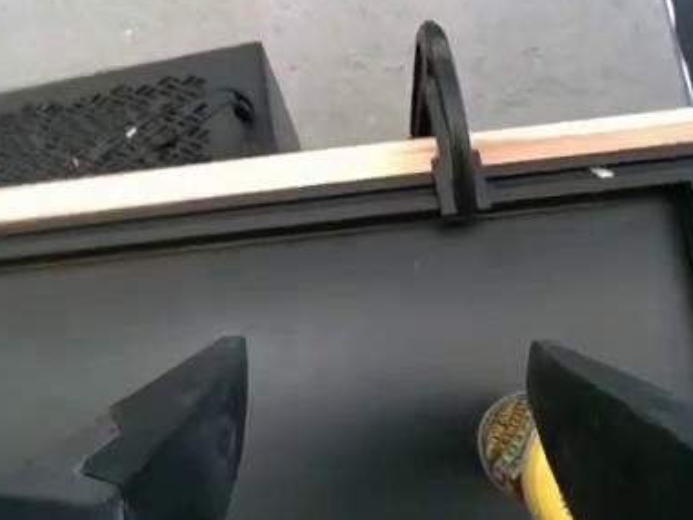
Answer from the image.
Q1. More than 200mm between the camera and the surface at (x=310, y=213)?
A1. yes

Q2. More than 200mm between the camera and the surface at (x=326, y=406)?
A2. yes

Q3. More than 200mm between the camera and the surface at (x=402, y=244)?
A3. yes

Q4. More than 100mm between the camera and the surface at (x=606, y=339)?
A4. yes

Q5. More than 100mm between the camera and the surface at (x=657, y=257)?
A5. yes

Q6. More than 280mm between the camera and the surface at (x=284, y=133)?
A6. yes

